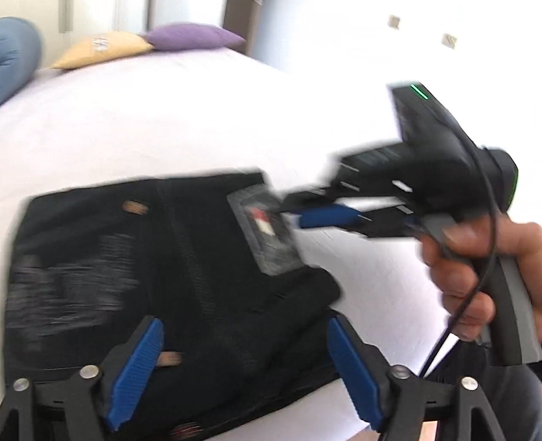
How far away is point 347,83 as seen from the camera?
1927mm

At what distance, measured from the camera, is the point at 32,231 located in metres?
0.186

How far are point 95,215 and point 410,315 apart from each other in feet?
1.044

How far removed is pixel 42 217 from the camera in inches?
7.90

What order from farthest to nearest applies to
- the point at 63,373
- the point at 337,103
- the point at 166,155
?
the point at 337,103 > the point at 166,155 > the point at 63,373

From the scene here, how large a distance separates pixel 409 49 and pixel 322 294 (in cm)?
189.8

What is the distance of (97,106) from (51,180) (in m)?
0.259

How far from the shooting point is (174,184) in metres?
0.262

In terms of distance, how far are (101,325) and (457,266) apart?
243mm

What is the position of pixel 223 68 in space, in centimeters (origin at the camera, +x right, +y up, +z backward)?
(-12.9, 45.6, -69.8)

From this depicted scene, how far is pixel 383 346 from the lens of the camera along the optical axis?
19.6cm

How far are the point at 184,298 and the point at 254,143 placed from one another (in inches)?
9.99

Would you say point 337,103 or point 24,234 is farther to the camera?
point 337,103

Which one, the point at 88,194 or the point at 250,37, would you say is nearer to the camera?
the point at 88,194

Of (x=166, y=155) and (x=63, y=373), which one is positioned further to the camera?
(x=166, y=155)

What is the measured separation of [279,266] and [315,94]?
1.796 feet

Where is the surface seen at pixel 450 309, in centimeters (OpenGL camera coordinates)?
(12.7, -5.8, -14.8)

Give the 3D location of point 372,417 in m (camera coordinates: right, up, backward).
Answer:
(0.032, -0.057, -0.060)

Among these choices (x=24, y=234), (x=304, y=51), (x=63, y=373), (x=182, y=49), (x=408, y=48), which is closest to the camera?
(x=63, y=373)

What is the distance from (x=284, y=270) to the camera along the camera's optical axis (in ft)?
0.726

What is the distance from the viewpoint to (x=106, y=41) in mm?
723

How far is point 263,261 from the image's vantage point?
0.224 metres

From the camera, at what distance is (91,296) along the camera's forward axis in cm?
16.4
